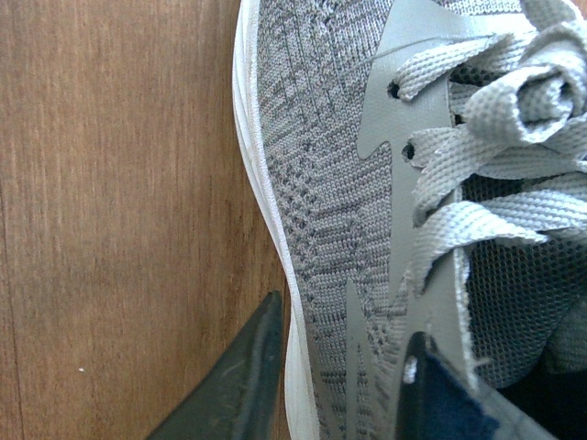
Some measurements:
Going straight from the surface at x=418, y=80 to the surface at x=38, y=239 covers 13.9 centimeters.
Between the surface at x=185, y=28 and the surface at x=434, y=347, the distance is 13.3 centimeters.
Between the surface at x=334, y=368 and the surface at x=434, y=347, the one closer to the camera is the surface at x=434, y=347.
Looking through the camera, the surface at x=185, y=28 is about 13.4 centimeters away.
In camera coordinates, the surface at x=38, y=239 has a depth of 13.5 centimeters.
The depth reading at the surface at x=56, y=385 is 14.4 centimeters.
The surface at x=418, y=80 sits 7.6 centimeters from the camera.
